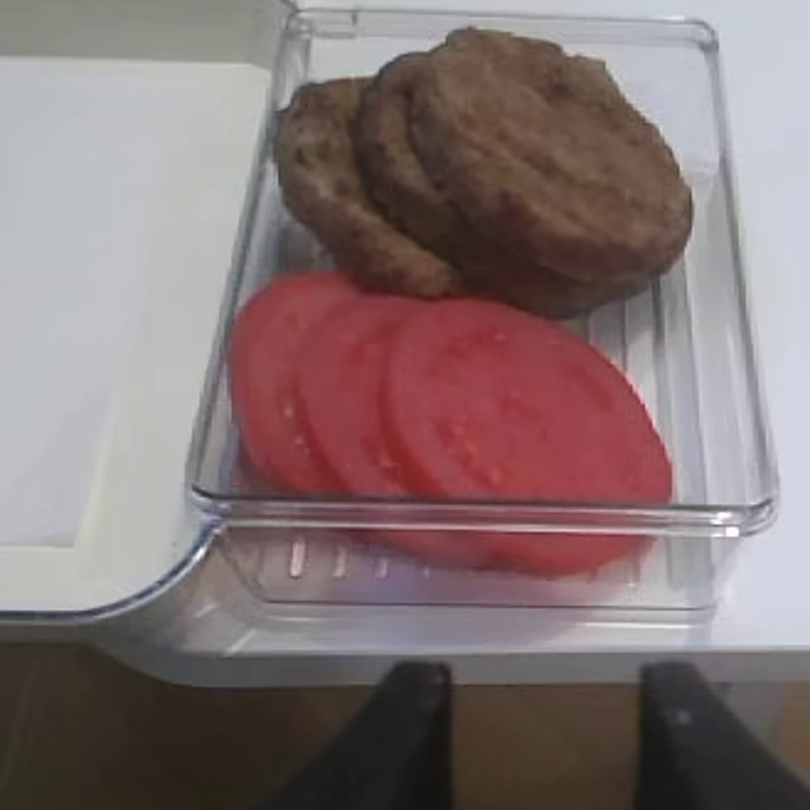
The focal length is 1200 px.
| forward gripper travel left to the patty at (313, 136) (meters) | 0.24 |
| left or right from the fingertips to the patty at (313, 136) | left |
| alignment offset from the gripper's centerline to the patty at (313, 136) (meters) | left 0.06, up 0.04 |
